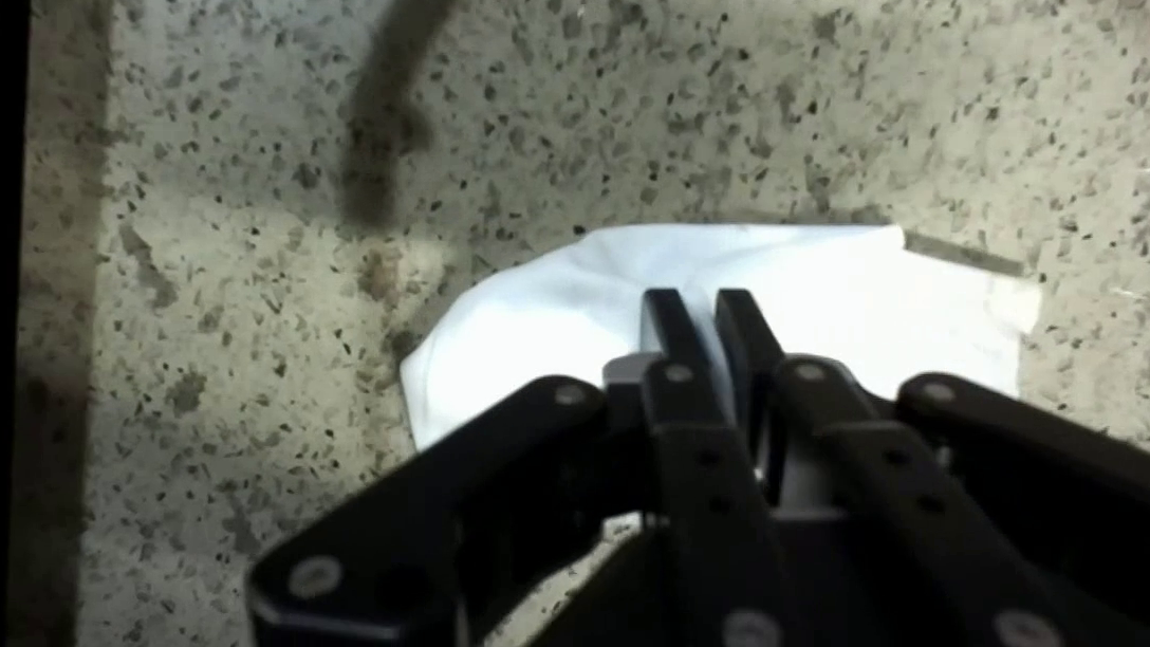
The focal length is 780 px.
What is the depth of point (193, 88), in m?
0.189
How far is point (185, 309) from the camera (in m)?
0.198
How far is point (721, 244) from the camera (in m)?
0.192
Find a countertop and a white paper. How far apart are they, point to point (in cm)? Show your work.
Countertop: pixel (233, 97), depth ≈ 19.0 cm
White paper: pixel (539, 331), depth ≈ 18.6 cm
Difference across the image ≈ 9.4 cm
Depth difference = 19.0 - 18.6 = 0.4 cm
Straight-line distance = √(difference across the image² + depth difference²) = √(9.4² + 0.4²) = 9.4 cm
